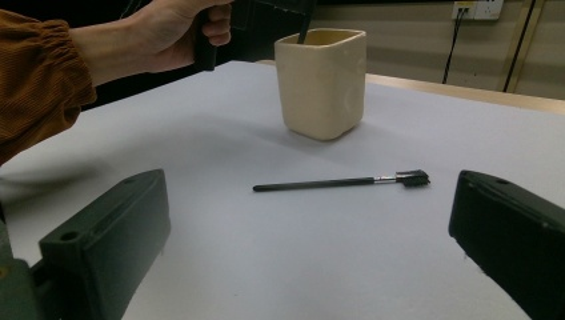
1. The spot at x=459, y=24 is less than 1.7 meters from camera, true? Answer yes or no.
Yes
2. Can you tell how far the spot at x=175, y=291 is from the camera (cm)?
19.8 centimeters, roughly.
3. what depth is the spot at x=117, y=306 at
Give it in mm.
It's 62 millimeters away.
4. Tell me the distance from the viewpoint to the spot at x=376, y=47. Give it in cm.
Depth: 149.9 centimeters.
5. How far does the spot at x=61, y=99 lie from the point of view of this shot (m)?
It's roughly 0.279 meters from the lens.
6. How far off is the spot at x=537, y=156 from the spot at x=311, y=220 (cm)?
I'd say 22.9 centimeters.
